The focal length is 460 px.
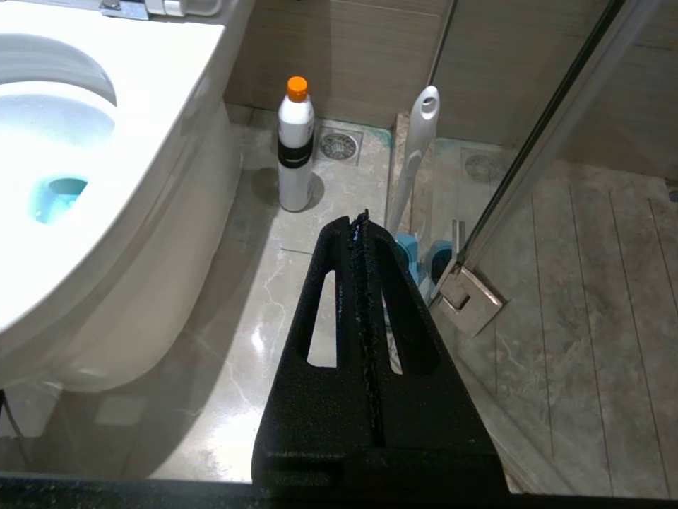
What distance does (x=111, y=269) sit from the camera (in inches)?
15.82

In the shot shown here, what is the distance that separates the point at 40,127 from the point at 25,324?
349 mm

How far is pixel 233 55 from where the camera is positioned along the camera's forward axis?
548mm

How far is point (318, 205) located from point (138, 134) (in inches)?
19.85

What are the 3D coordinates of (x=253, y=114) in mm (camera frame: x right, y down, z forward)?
(-198, -318, 1029)

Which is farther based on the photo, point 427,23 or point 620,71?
point 427,23

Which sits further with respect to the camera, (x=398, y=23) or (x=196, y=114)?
(x=398, y=23)

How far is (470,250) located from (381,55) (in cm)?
60.5

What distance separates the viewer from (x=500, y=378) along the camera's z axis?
693 mm

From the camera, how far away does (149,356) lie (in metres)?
0.681

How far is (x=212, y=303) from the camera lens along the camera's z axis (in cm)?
77.5

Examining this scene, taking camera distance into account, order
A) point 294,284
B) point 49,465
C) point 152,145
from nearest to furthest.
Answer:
point 152,145
point 49,465
point 294,284

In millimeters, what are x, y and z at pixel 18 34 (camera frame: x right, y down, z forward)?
(-360, -247, 484)

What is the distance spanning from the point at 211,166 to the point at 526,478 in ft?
2.151

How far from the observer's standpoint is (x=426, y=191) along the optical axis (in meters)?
0.865

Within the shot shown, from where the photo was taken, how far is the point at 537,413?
67.2 cm

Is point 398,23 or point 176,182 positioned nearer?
point 176,182

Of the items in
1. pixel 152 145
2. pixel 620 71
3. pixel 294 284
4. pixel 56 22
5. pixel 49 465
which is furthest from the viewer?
pixel 294 284

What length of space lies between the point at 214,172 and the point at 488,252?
1.704ft

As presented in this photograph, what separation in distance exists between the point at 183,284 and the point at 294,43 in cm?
51.2

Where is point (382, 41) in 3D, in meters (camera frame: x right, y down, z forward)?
(0.078, -0.398, 0.858)

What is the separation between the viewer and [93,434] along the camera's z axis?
2.137ft

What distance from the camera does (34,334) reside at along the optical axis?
13.37 inches
